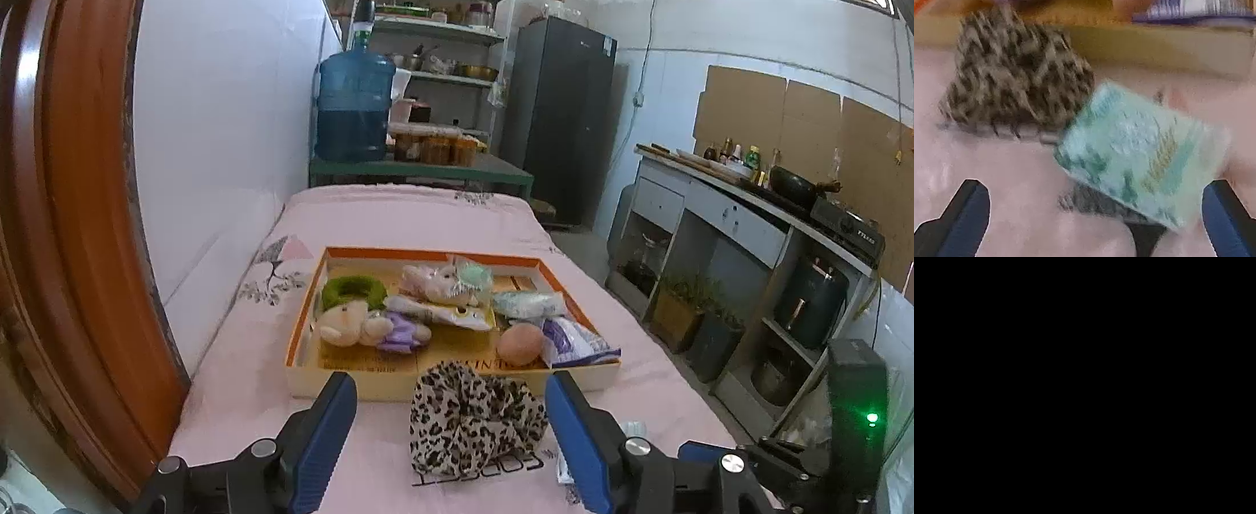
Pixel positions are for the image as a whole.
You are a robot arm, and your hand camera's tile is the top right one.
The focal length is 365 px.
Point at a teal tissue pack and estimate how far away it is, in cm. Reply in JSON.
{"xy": [1144, 158], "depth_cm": 16.5}
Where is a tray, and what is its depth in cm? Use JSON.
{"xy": [1247, 45], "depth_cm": 20.8}
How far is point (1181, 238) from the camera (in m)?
0.163
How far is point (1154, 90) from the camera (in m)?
0.233
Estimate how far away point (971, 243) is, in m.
0.094
